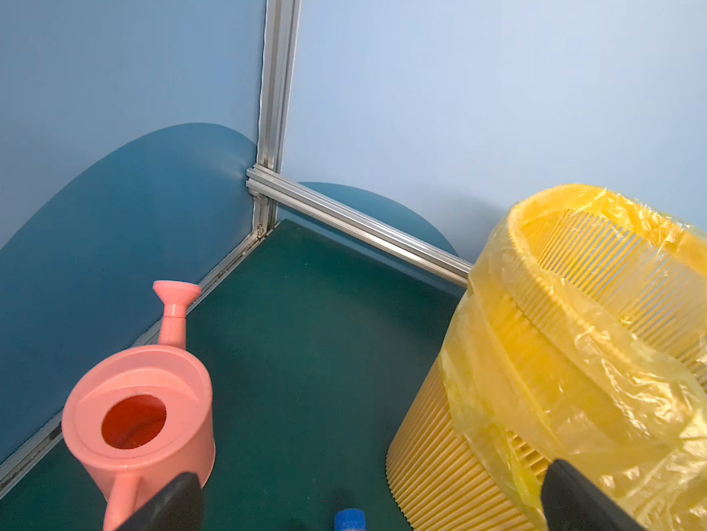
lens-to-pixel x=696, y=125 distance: 0.389 m.
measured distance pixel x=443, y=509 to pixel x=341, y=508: 0.112 m.
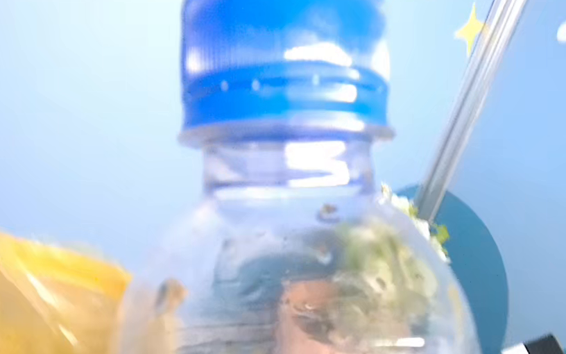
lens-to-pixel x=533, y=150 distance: 0.739 m.
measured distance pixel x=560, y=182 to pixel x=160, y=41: 0.585 m.
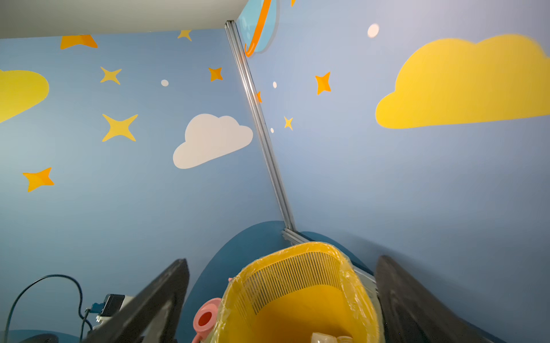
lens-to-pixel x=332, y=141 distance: 0.531 m.
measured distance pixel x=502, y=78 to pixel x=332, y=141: 0.315 m.
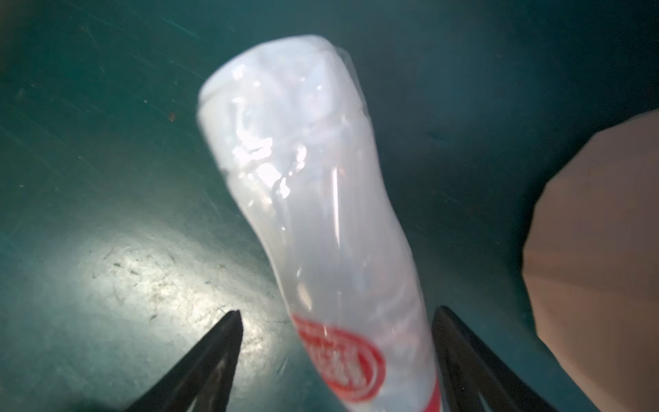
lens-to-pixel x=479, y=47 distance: 0.126 m.
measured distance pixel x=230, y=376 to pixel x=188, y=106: 0.118 m.
